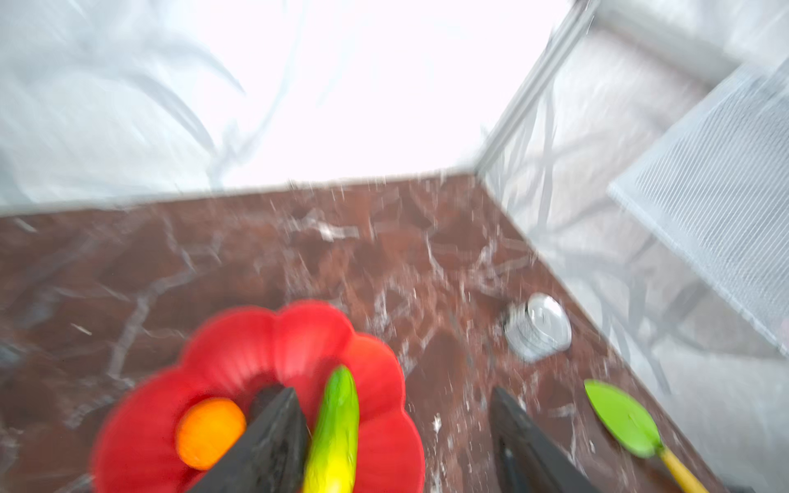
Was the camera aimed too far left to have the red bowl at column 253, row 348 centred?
no
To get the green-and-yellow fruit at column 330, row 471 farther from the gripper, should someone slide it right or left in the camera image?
left
